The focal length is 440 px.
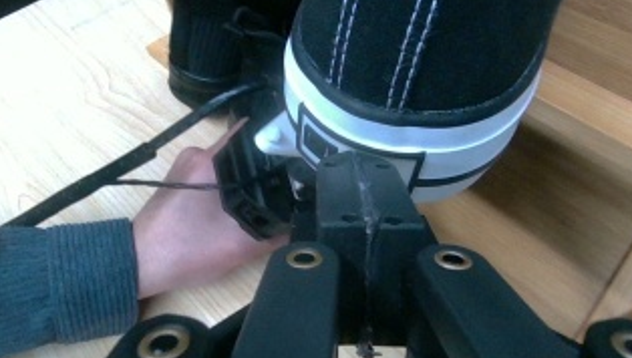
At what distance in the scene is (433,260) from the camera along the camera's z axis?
0.241 feet

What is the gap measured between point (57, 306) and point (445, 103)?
0.231 meters

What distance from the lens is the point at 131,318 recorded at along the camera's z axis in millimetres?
268

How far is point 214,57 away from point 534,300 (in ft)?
0.967

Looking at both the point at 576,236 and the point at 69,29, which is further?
the point at 69,29

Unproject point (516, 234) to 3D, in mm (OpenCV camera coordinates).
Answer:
(148, 41, 326)

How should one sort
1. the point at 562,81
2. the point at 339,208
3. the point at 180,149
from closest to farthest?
the point at 339,208
the point at 562,81
the point at 180,149

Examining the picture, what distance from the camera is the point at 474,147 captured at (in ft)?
0.466

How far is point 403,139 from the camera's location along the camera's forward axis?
0.141 metres

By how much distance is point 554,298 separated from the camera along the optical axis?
0.984 feet

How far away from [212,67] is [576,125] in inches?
10.77

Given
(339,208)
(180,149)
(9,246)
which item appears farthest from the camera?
(180,149)

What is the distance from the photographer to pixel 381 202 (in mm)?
89

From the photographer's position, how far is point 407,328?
0.082m

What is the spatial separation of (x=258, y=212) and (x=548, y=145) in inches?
10.41

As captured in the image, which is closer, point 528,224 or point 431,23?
point 431,23

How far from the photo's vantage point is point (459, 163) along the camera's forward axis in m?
0.146

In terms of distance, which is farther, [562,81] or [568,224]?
[568,224]

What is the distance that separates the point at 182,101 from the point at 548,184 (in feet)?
1.020

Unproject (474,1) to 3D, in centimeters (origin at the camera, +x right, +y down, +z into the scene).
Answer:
(4.1, -4.7, 11.4)

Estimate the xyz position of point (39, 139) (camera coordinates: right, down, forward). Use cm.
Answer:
(-25.4, -3.6, 39.4)

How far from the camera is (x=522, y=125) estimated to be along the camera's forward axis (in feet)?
1.249

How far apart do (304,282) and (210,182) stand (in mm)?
203
